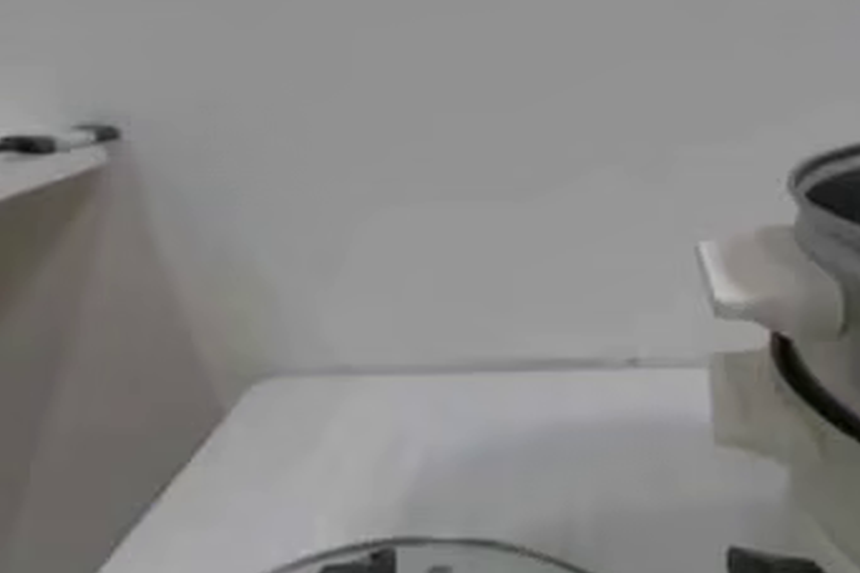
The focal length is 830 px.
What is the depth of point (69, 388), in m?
0.749
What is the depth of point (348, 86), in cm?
63.3
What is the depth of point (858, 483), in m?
0.292
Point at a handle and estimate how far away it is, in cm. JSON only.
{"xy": [768, 282], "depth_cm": 30.0}
